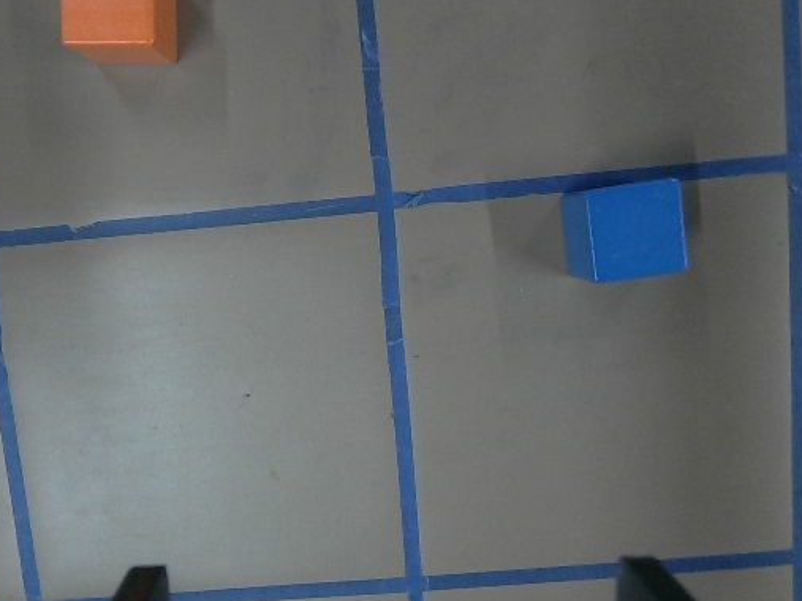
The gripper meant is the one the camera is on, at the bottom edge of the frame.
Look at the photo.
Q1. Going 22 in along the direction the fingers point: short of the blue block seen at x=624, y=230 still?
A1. no

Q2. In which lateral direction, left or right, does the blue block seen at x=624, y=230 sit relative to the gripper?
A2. Right for the blue block seen at x=624, y=230.

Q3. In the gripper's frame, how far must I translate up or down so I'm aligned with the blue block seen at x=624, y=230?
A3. Shift 3.0 in up.

